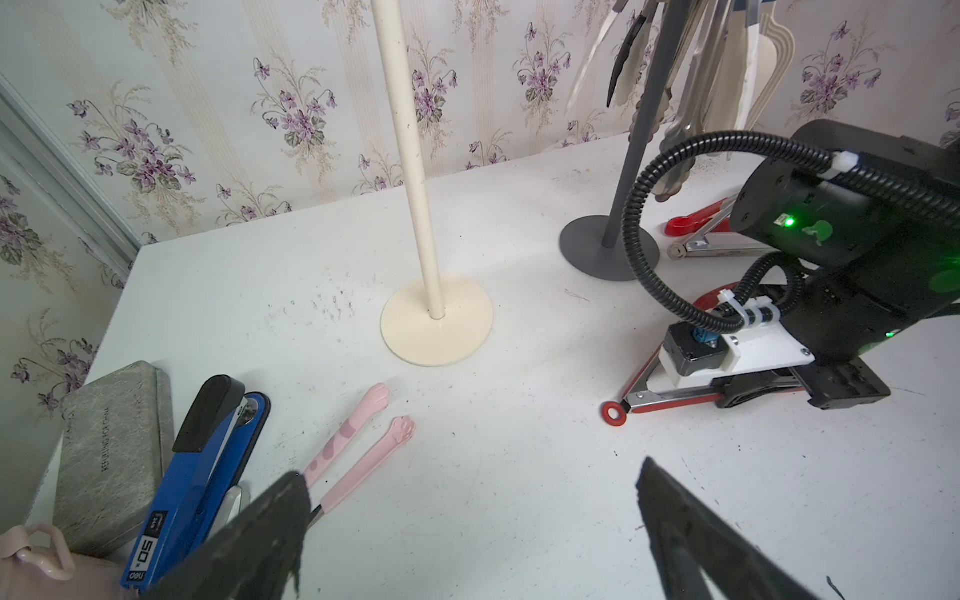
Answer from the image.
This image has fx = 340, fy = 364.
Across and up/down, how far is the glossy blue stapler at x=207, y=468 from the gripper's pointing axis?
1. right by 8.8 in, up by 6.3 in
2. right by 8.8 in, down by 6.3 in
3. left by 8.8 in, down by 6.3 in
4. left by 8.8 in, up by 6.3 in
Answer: 3.
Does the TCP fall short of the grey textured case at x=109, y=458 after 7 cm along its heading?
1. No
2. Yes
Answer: 2.
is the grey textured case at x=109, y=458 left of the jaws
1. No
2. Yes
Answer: 2.
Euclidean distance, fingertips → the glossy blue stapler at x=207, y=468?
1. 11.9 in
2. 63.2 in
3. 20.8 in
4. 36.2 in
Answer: 1.
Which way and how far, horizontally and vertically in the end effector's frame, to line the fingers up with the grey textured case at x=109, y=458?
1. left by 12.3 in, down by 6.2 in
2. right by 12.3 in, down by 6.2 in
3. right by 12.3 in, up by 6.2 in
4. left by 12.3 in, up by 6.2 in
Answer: 1.
